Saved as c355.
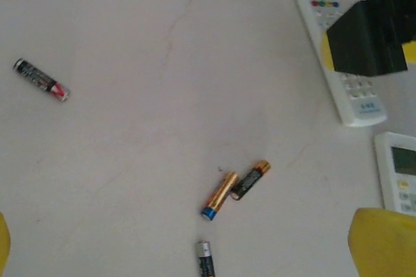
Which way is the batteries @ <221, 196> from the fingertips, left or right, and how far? Just about 3.6 centimeters right.
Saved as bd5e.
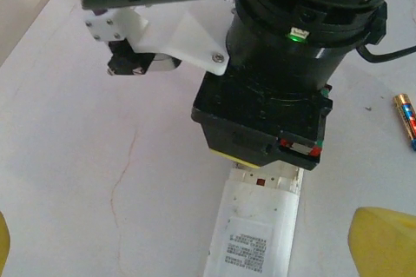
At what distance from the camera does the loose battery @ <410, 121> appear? Approximately 23.6 centimeters.
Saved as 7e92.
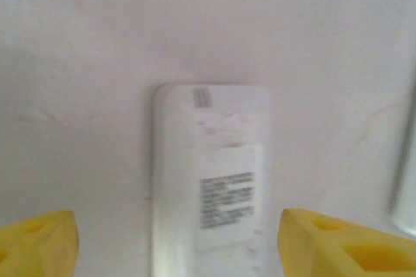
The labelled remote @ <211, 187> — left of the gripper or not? No.
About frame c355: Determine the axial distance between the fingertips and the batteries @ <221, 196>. The batteries @ <221, 196>: 13.7 centimeters.
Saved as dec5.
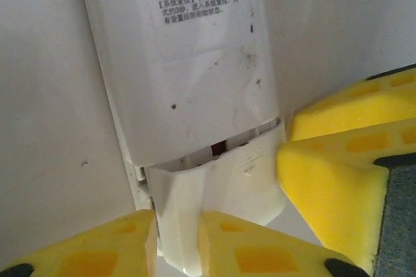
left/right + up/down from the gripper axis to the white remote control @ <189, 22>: Adjust 0.3 centimeters right and 5.1 centimeters up.
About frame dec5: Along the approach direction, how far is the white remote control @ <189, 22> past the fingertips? It's 2.0 centimeters.
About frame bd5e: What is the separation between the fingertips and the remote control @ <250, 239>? roughly 16.4 centimeters
